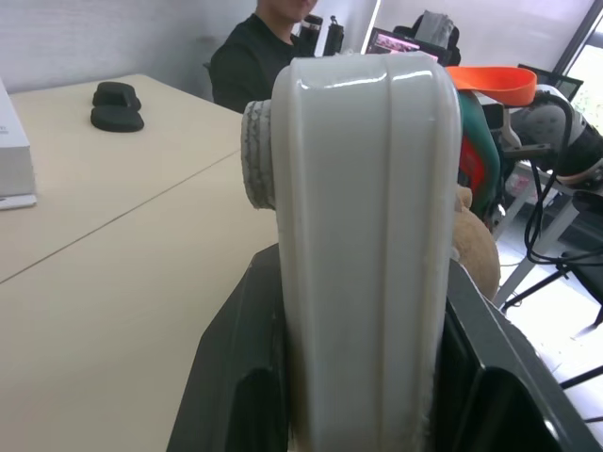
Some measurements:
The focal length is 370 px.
* **more distant: pixel (x=267, y=26) or pixel (x=386, y=61):** Pixel (x=267, y=26)
* **depth reading for pixel (x=245, y=120):** 0.068m
* **Euclidean distance pixel (x=245, y=120) to pixel (x=436, y=232):** 0.039m
* **distance between pixel (x=433, y=243) and pixel (x=267, y=26):** 0.997m
* **straight-line distance pixel (x=467, y=341) to pixel (x=404, y=225):** 0.020m
* **estimated depth of pixel (x=467, y=341):** 0.057m
